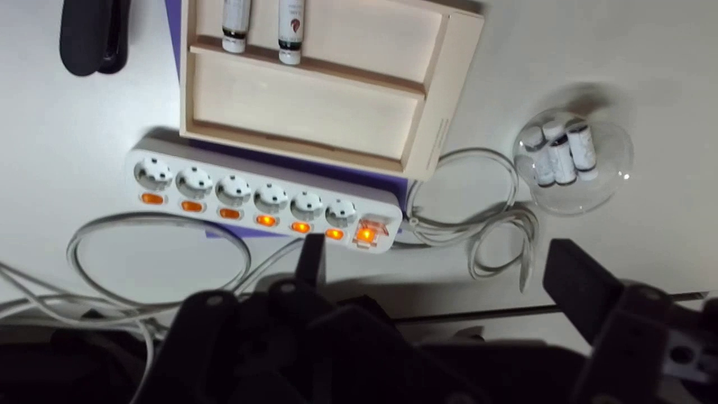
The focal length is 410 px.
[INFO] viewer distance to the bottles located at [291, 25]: 42 centimeters
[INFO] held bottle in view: No
